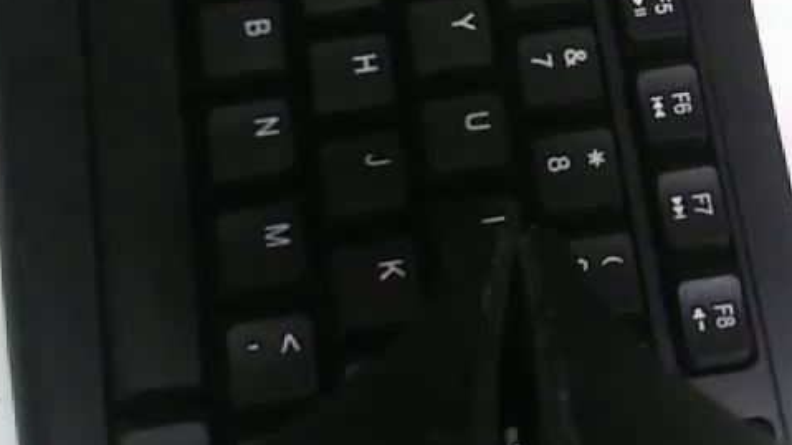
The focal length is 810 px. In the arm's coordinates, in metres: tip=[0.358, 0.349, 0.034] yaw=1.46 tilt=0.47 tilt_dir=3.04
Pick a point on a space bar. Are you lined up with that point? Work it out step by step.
Space bar: at (138, 128)
Where the gripper would land: (510, 311)
Offset right in the image ≈ -0.068 m
Offset up in the image ≈ 0.032 m
Image right, in the arm's axes = (cos(yaw), sin(yaw)) = (cos(1.46), sin(1.46)) = (0.111, 0.994)
Image up, in the arm's axes = (-sin(yaw), cos(yaw)) = (-0.994, 0.111)
Move = offset right × image right + offset up × image up = -0.068 × (0.111, 0.994) + 0.032 × (-0.994, 0.111) = (-0.039, -0.064) m
Target = tip + move = (0.358, 0.349) + (-0.039, -0.064) = (0.319, 0.285) m
Distance to move = √((-0.039)² + (-0.064)²) = 0.075 m
Lined up (within 0.02 m)? 0.075 ≥ 0.02, so no
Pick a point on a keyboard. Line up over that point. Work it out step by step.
Keyboard: at (341, 4)
Where the gripper would land: (510, 311)
Offset right in the image ≈ -0.032 m
Offset up in the image ≈ 0.055 m
Image right, in the arm's axes = (cos(yaw), sin(yaw)) = (cos(1.46), sin(1.46)) = (0.111, 0.994)
Image up, in the arm's axes = (-sin(yaw), cos(yaw)) = (-0.994, 0.111)
Move = offset right × image right + offset up × image up = -0.032 × (0.111, 0.994) + 0.055 × (-0.994, 0.111) = (-0.058, -0.026) m
Target = tip + move = (0.358, 0.349) + (-0.058, -0.026) = (0.300, 0.323) m
Distance to move = √((-0.058)² + (-0.026)²) = 0.064 m
Lined up before moving (within 0.02 m)? 0.064 ≥ 0.02, so no
